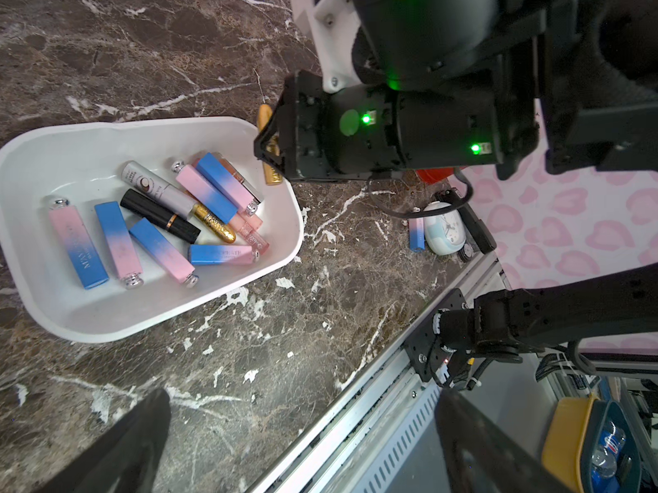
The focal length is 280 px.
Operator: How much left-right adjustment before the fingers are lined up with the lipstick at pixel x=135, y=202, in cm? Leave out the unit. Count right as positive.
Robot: -16.7
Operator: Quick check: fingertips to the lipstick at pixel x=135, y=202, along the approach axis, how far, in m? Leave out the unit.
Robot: 0.207
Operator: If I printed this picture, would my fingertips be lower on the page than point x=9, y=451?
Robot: no
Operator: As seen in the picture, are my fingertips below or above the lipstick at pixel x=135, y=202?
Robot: below
